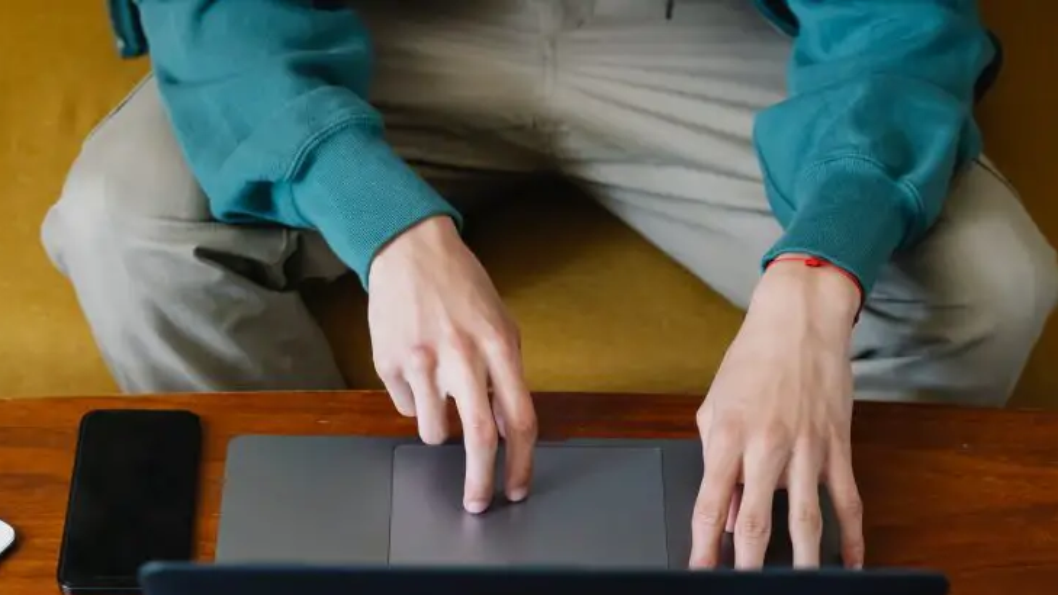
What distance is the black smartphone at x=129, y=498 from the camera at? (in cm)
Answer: 113.7 centimeters.
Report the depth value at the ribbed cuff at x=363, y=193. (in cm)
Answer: 119.9 centimeters.
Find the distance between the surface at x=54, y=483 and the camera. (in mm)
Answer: 1150 millimeters.
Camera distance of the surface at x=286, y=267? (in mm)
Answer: 1411 millimeters.
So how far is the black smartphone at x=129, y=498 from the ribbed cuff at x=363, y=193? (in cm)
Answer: 22.1 centimeters.
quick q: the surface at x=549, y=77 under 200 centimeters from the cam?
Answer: Yes.
